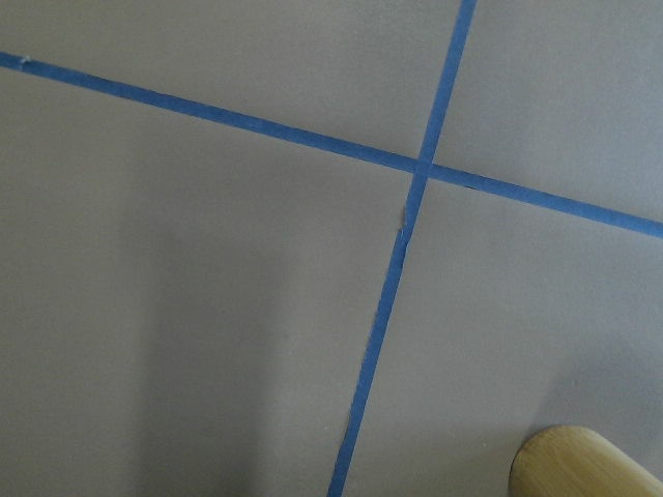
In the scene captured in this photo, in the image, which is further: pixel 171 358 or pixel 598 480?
pixel 171 358

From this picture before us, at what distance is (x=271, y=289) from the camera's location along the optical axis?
0.338 meters

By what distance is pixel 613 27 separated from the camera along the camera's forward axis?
1.088 feet

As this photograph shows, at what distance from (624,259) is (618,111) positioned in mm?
104

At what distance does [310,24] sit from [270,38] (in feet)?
0.095

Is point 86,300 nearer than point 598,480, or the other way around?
point 598,480

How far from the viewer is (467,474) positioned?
0.346m

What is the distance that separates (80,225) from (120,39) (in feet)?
0.431

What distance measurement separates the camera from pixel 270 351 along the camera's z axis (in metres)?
0.340

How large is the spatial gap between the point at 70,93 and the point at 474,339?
33.1 centimetres

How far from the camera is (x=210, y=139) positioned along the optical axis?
1.092 feet

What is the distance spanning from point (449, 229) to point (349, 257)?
7.3 centimetres

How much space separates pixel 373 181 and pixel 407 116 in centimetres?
5.1

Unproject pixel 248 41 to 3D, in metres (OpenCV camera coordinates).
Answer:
(-0.058, -0.142, 0.330)

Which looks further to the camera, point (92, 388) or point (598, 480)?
point (92, 388)

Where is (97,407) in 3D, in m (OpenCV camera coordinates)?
(-0.167, 0.115, 0.341)

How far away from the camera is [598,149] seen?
336 mm

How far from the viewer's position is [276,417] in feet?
1.124

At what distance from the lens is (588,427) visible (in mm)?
345

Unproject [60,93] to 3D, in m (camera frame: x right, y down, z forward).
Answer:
(-0.188, -0.106, 0.331)

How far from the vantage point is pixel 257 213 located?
1.101 ft
